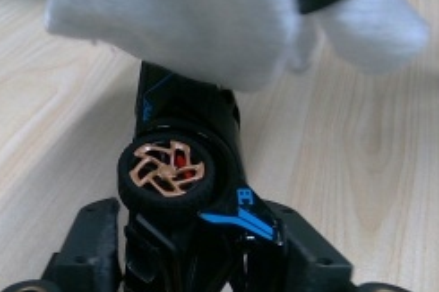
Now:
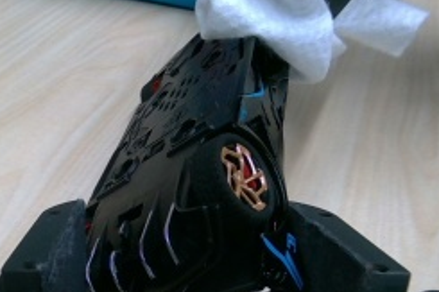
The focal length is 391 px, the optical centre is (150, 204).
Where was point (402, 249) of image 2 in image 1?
[345, 243]
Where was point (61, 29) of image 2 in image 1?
[3, 29]
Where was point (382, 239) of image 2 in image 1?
[326, 235]
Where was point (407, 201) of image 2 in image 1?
[351, 196]
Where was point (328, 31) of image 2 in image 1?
moved
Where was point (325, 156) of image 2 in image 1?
[271, 154]
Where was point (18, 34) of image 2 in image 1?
out of view
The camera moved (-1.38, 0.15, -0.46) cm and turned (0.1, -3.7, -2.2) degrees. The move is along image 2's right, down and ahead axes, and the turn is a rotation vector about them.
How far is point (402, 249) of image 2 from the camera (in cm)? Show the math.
Same point in image 1: (345, 243)
Lens distortion: small
With the camera's turn undone = (345, 243) rotated by (-0.1, 3.7, 2.2) degrees = (376, 253)
Disparity in x = 376 - 402 = -26 px
Pixels from centre = 376 - 150 = 226 px
Depth = (focal length * move right - pixels from centre * move ahead) / disparity = (391 * (-1.38) - 226 * (-0.46)) / (-26) = (-539.58 - (-103.96)) / (-26) = -435.62 / (-26) = 16.8 cm
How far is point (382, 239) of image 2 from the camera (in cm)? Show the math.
Same point in image 1: (326, 235)
Lens distortion: small
With the camera's turn undone = (326, 235) rotated by (-0.1, 3.7, 2.2) degrees = (356, 244)
Disparity in x = 356 - 382 = -26 px
Pixels from centre = 356 - 150 = 206 px
Depth = (focal length * move right - pixels from centre * move ahead) / disparity = (391 * (-1.38) - 206 * (-0.46)) / (-26) = (-539.58 - (-94.76)) / (-26) = -444.82 / (-26) = 17.1 cm
